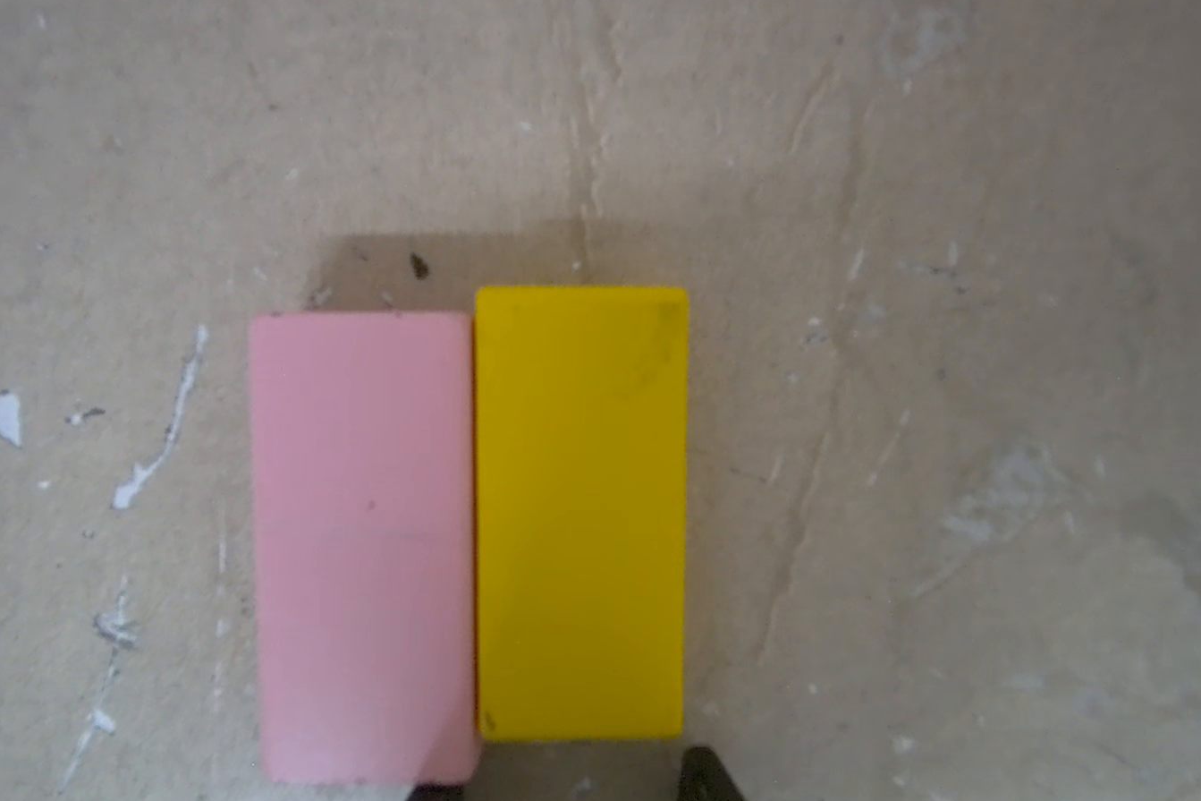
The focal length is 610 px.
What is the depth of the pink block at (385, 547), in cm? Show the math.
Real span ~ 2.9 cm
Opposite edges: (255, 550), (472, 546)
Span in pixels = sqrt((472 - 255)**2 + (550 - 546)**2) = 217 px
Depth = focal length * real span / span in pixels = 610 * 2.9 / 217 = 8.2 cm
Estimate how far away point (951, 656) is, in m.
0.097
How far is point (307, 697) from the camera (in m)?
0.083
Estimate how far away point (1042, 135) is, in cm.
9.2
